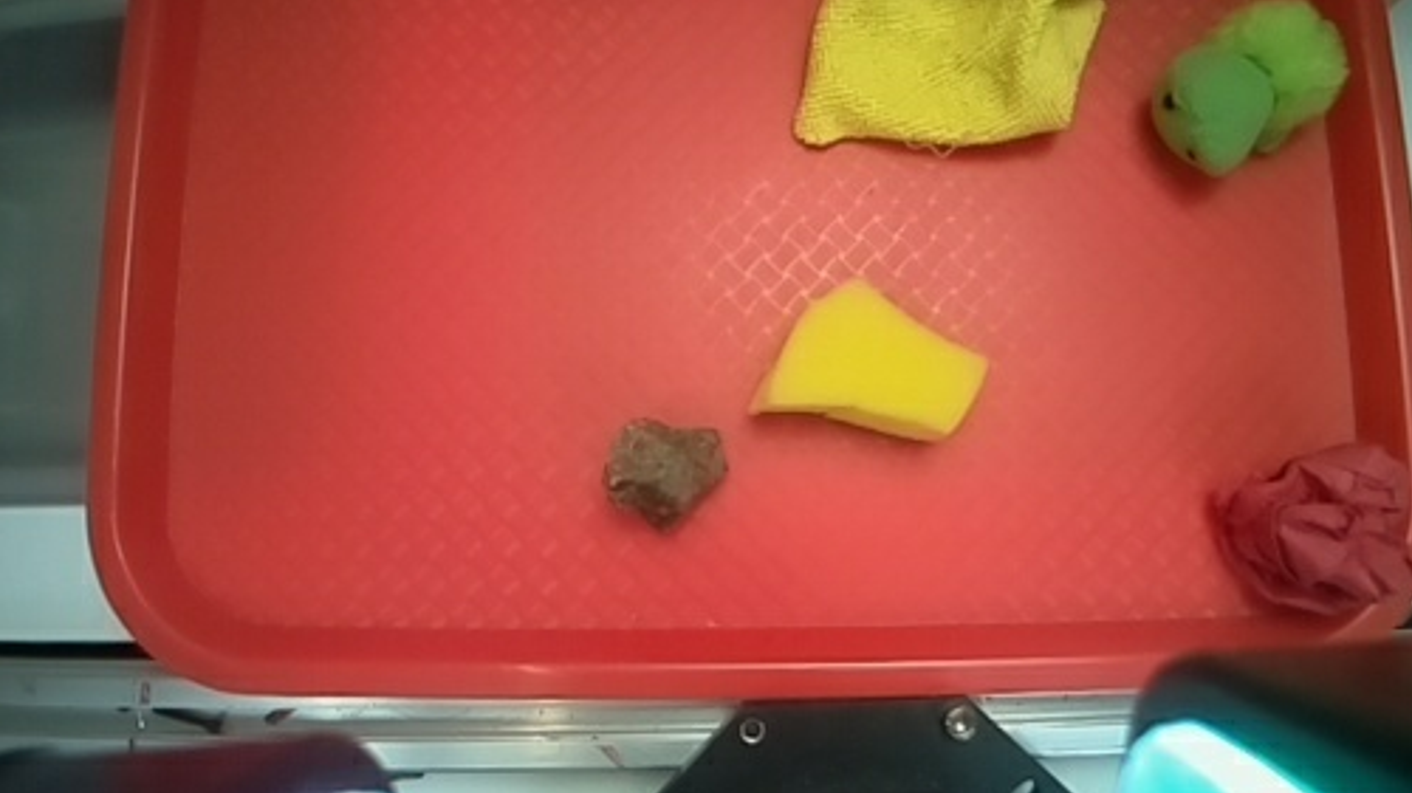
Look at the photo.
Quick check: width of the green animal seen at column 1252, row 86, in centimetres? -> 3.9
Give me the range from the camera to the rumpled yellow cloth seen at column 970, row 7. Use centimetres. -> 28.5
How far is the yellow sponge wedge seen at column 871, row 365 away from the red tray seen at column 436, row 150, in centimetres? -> 15.6
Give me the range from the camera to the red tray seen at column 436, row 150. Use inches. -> 11.6
